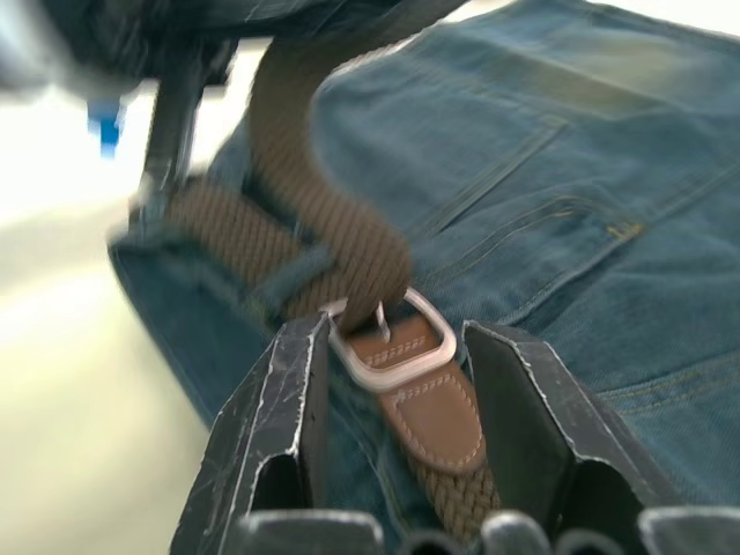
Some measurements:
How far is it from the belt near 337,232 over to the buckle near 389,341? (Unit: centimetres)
4.0

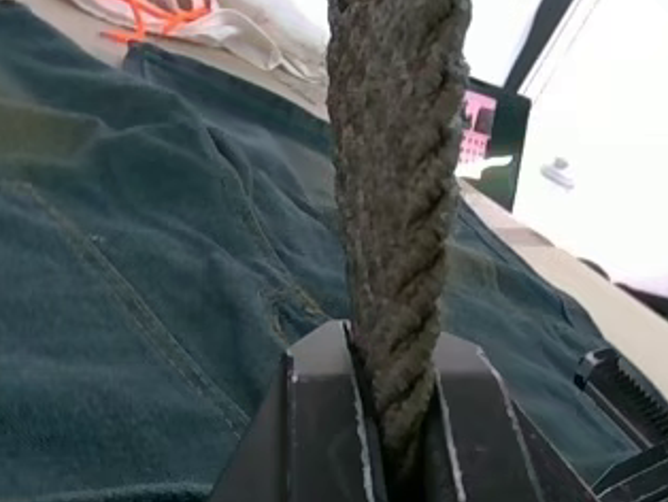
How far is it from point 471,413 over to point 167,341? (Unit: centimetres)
19.6

